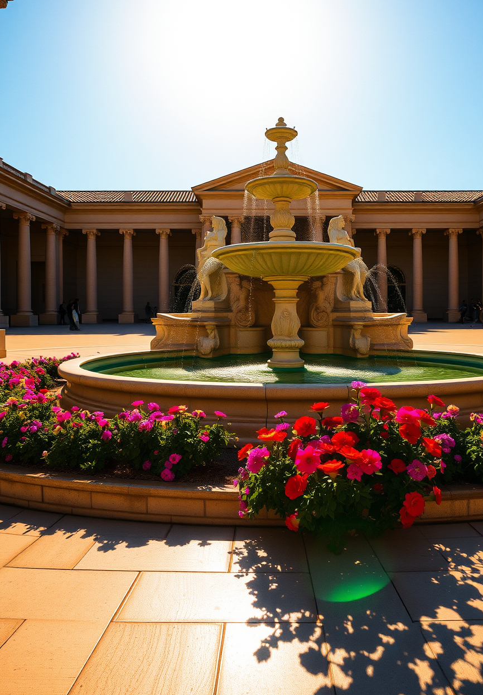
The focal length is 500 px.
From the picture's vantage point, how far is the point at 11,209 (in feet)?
114

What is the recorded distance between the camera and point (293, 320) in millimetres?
8870

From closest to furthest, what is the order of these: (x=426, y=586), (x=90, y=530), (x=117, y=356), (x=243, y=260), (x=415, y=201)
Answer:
(x=426, y=586)
(x=90, y=530)
(x=243, y=260)
(x=117, y=356)
(x=415, y=201)

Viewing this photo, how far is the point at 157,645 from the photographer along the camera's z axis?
2.94 m

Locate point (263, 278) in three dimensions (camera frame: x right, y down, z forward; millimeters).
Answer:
(397, -1235, 8703)

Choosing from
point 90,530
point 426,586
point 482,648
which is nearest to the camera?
point 482,648

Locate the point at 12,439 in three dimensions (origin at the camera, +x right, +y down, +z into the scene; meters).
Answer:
(-2.31, 0.90, 5.33)

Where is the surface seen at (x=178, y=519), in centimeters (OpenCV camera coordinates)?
(-53, 145, 450)

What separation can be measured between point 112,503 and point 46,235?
4082 cm

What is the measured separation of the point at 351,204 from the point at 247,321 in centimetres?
3196

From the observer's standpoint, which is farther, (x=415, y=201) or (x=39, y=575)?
(x=415, y=201)

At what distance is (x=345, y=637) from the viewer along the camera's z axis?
2913mm

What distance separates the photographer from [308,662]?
9.04ft

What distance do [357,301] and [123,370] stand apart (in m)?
5.12

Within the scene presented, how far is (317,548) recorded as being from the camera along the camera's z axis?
3942mm

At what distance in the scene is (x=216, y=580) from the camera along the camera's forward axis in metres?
3.57

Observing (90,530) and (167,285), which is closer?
(90,530)

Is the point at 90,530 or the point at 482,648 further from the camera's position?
the point at 90,530

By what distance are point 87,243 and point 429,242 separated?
3177cm

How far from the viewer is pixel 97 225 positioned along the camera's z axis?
42.5 meters

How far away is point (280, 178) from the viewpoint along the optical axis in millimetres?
8435

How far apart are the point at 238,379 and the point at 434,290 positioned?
44.0m

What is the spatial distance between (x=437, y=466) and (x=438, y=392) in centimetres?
163
